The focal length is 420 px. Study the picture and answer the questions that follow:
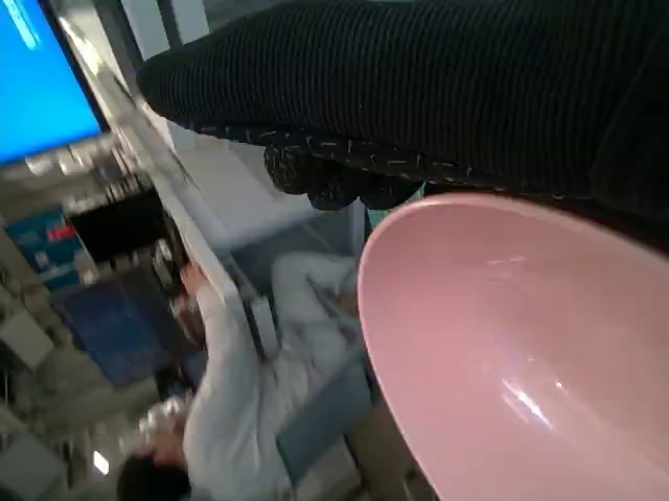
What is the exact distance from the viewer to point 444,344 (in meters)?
0.159

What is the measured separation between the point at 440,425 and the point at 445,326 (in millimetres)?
43

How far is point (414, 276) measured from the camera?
136 mm

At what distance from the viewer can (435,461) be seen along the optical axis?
16.4 cm

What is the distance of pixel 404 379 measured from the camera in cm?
16.4

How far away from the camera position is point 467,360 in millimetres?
162

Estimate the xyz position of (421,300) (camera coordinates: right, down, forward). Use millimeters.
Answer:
(31, 18, 146)

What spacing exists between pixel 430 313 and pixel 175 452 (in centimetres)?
100.5

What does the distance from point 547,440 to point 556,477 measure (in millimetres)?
12

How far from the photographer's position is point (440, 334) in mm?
157

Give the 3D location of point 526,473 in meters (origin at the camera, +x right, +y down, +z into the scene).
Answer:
(0.070, 0.081, 0.152)

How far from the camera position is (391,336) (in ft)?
0.510

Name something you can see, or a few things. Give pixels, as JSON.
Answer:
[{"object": "glove", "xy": [419, 95]}]

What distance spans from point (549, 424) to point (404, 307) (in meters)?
0.070

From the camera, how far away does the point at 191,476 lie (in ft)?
3.016
